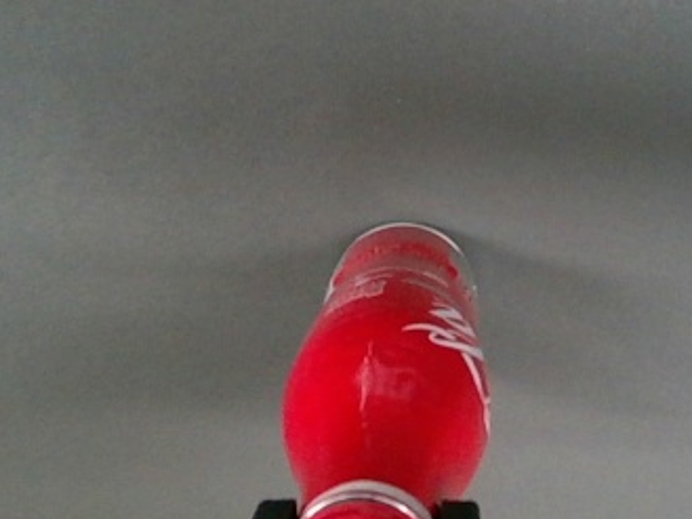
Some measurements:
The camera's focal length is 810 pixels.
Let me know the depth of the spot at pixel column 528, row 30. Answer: About 27.9 cm from the camera.
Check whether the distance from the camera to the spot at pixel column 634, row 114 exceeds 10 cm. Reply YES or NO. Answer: YES
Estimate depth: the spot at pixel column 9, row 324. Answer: Roughly 32.2 cm from the viewpoint.
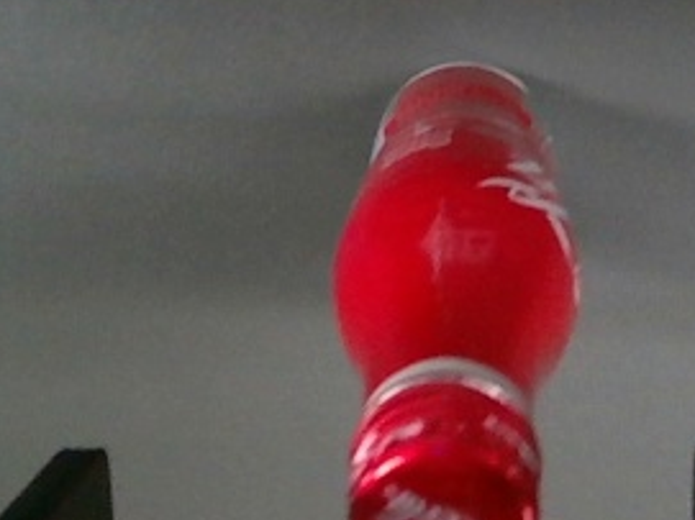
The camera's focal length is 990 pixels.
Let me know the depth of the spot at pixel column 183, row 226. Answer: About 32.3 cm from the camera.
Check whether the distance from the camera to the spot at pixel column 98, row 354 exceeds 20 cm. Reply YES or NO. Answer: YES
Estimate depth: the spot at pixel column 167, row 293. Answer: Roughly 33.3 cm from the viewpoint.
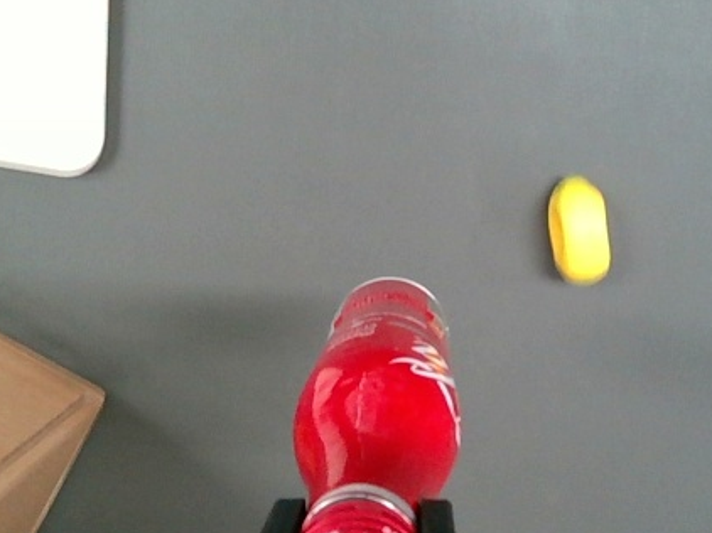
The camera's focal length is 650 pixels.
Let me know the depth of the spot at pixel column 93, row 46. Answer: About 54.2 cm from the camera.
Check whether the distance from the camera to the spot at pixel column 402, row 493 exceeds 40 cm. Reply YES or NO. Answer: NO
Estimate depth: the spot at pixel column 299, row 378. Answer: Roughly 59.7 cm from the viewpoint.
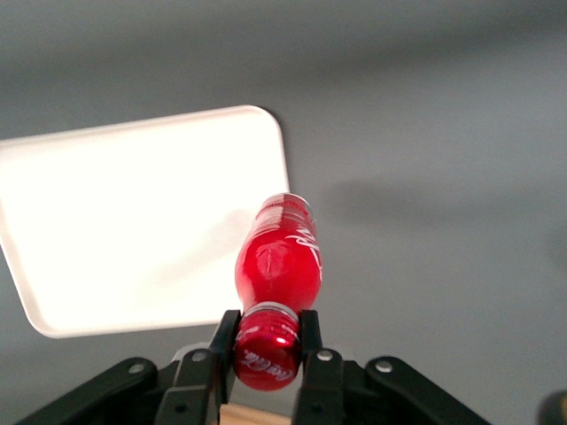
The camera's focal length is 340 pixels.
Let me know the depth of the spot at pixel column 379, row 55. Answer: About 37.5 cm from the camera.
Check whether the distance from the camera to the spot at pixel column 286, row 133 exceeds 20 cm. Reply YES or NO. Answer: YES
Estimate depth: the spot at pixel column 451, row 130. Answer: Roughly 39.2 cm from the viewpoint.
